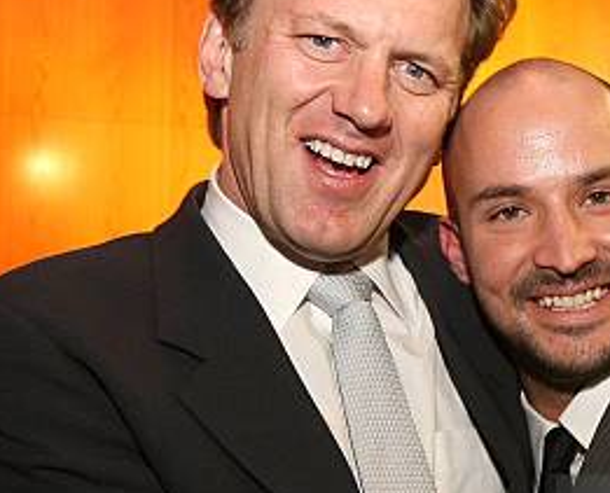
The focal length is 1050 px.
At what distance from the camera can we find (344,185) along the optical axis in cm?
133

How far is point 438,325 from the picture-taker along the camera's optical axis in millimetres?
1482

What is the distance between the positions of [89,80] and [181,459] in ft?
16.1

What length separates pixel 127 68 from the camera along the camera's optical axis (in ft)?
19.0

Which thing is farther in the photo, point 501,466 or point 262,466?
point 501,466

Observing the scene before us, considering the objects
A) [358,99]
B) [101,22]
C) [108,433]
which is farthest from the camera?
[101,22]

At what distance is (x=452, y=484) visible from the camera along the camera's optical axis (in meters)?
1.28

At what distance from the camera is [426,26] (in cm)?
134

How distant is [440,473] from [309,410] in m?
0.24

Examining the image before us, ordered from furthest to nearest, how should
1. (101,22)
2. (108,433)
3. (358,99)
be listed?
(101,22), (358,99), (108,433)

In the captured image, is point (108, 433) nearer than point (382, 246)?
Yes

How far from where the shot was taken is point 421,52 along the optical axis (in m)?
1.35

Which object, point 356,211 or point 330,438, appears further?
point 356,211

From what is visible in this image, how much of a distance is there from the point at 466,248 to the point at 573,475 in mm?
372

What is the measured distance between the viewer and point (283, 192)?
1.34 meters

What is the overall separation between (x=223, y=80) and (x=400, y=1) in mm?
301

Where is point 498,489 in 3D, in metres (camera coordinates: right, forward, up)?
(0.25, 1.32, -0.32)

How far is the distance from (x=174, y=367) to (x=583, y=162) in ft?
2.03

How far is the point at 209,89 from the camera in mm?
1541

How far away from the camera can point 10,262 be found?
18.0 ft

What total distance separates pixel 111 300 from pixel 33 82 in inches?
185

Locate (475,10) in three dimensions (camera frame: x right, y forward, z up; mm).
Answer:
(236, 1459, 322)

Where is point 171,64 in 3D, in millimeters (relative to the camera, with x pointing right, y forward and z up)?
(-697, 5862, 962)
